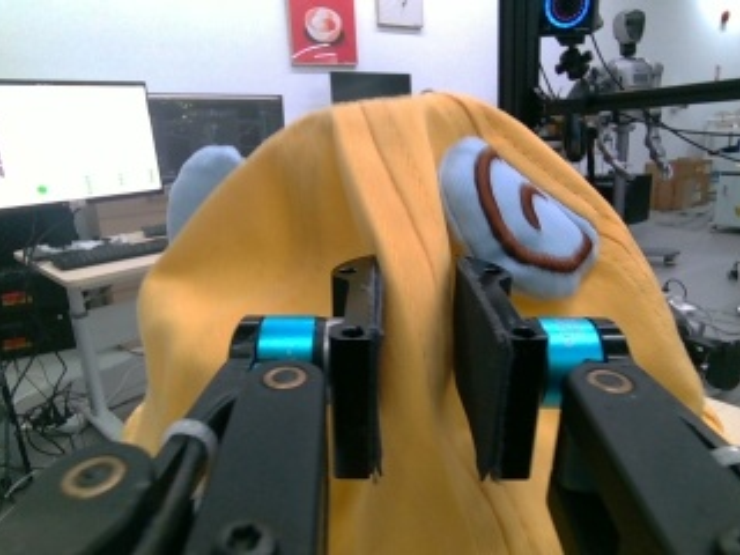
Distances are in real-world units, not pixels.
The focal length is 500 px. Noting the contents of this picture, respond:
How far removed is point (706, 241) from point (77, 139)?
4155 mm

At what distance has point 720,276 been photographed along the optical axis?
3.03 metres

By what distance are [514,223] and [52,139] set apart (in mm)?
1691

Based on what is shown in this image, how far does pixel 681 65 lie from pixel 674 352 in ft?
19.73

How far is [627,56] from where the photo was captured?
336.4 centimetres

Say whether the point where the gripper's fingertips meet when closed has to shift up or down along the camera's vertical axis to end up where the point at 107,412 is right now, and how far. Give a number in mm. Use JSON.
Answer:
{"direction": "down", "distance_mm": 451}

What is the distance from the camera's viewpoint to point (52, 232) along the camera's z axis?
5.311 feet

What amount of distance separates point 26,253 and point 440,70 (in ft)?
10.49

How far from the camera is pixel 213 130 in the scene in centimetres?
181.2

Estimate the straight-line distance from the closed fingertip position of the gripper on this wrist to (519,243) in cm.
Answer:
4.5

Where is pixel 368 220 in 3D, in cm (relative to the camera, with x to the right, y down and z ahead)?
(0.0, -1.4, 12.4)

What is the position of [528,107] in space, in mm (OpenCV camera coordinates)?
(408, -438, 1292)

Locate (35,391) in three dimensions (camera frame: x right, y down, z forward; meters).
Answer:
(-1.388, 0.475, 2.064)

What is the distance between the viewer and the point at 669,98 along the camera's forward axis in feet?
3.44

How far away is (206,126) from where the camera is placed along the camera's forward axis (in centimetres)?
179.8

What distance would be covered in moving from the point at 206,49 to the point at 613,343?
3.28m

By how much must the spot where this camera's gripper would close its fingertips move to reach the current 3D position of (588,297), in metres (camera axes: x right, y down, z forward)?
(0.053, -0.002, 0.029)

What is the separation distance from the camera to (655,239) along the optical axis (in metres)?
3.96

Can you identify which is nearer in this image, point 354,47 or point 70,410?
point 70,410

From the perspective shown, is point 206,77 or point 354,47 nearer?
point 206,77

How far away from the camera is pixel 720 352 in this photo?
185.8cm

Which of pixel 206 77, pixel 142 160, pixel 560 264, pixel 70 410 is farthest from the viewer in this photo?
pixel 206 77

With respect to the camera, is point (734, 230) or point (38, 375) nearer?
point (38, 375)

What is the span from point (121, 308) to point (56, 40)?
5.542ft

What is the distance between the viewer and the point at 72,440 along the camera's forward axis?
172.1cm

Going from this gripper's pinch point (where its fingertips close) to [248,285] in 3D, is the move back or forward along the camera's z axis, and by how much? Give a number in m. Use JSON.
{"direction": "forward", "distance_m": 0.037}

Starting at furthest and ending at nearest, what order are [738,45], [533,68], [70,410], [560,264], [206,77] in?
1. [738,45]
2. [206,77]
3. [70,410]
4. [533,68]
5. [560,264]
